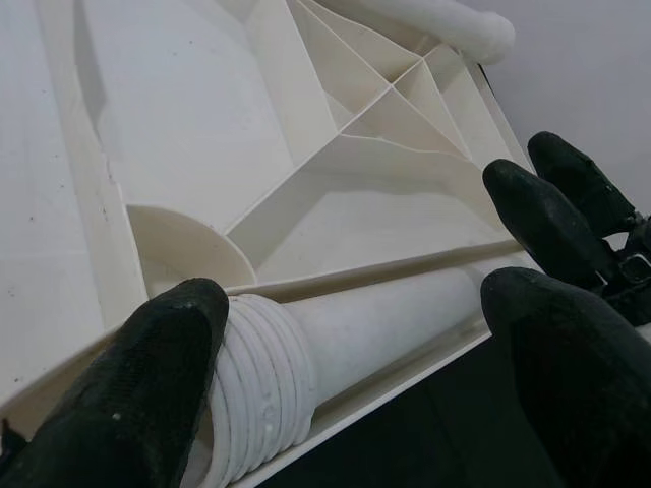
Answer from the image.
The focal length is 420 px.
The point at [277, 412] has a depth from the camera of 10 cm.
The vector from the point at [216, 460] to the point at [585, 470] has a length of 7 cm.
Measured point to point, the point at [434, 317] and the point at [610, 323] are 10 cm apart.
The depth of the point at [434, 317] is 16 cm.
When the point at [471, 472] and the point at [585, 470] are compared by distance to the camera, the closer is the point at [585, 470].
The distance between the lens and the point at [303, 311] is 12 cm.
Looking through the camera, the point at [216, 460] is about 9 cm away.
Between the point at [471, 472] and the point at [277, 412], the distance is 23 cm.
